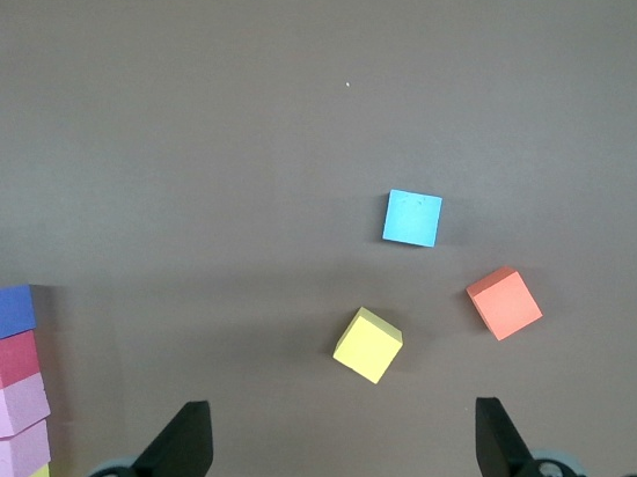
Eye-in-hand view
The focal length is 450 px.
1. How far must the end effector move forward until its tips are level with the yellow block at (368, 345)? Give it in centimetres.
35.9
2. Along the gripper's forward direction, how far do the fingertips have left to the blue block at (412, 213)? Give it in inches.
14.5
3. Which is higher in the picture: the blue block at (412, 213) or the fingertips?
the blue block at (412, 213)
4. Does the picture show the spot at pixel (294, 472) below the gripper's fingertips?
yes
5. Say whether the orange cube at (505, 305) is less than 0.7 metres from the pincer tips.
yes
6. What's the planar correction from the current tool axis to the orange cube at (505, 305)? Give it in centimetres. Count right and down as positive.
17.2, 5.6
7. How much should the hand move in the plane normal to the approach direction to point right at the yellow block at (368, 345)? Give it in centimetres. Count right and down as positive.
0.9, 10.3
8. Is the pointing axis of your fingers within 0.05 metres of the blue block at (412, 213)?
no
